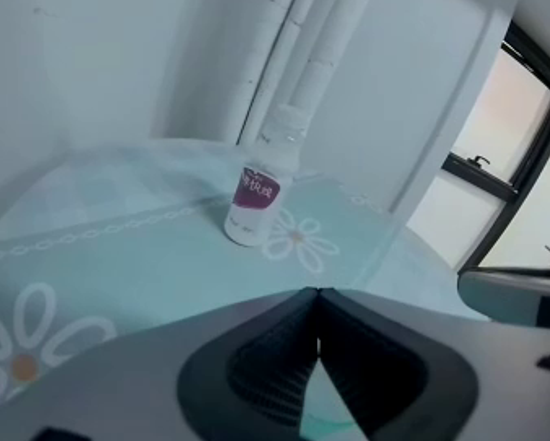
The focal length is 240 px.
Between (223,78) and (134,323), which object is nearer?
(134,323)

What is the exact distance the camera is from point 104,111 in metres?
0.527

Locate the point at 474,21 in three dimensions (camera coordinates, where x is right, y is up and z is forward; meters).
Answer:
(0.756, 0.737, 0.557)

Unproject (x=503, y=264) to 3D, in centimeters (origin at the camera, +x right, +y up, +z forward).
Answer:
(180.5, -44.5, 151.5)

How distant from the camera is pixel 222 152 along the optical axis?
576 mm

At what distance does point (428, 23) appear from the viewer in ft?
1.969

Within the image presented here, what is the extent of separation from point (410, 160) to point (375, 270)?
0.708 metres

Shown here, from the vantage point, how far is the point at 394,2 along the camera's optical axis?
22.80 inches

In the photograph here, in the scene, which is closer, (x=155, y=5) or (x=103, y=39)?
(x=103, y=39)

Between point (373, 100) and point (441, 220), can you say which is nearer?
point (373, 100)

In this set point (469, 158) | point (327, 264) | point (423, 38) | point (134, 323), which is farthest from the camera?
point (469, 158)

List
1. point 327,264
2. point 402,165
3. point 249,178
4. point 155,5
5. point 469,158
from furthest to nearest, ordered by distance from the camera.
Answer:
point 469,158
point 402,165
point 155,5
point 327,264
point 249,178

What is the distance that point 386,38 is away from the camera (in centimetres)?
65.2

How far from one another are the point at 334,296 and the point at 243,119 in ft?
2.192

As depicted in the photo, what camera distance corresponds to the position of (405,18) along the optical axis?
605 millimetres

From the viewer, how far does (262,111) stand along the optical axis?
0.665 metres

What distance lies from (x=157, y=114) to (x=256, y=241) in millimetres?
711

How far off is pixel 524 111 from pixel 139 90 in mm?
1984

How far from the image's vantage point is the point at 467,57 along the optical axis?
2.099 ft

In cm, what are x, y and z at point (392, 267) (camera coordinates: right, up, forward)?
(21.7, -9.5, 43.2)

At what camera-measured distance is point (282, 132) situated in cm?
27.2

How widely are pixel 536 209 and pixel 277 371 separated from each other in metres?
2.222

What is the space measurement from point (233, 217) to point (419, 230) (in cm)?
142.6
